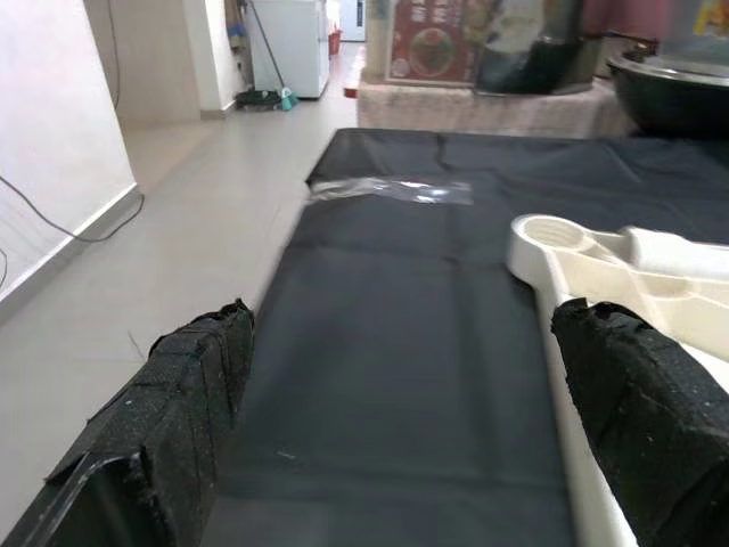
Question: The spot at (444, 509) vs the spot at (351, 406), which is nearer the lens?
(A) the spot at (444, 509)
(B) the spot at (351, 406)
Answer: (A) the spot at (444, 509)

Question: The spot at (224, 405) vs the spot at (428, 460), which is nearer the lens?
(A) the spot at (428, 460)
(B) the spot at (224, 405)
Answer: (B) the spot at (224, 405)

Question: The spot at (288, 333) vs the spot at (497, 113), which is nearer the lens?
(A) the spot at (497, 113)
(B) the spot at (288, 333)
Answer: (B) the spot at (288, 333)

Question: Could you estimate how far the spot at (599, 19) is from the camera?
(A) 0.957 metres
(B) 0.667 metres
Answer: (A) 0.957 metres

Question: distance from the spot at (351, 406) to the spot at (444, 509)?
(A) 0.072 metres
(B) 0.175 metres
(C) 0.112 metres
(D) 0.046 metres
Answer: (A) 0.072 metres

Question: How distant is the spot at (224, 405) from the spot at (288, 333)?
(A) 0.218 metres
(B) 0.048 metres
(C) 0.465 metres
(D) 0.102 metres
Answer: (A) 0.218 metres

Question: Please give distance of the spot at (428, 460) from the spot at (497, 113).
(A) 0.897 metres
(B) 0.360 metres
(C) 0.568 metres
Answer: (A) 0.897 metres

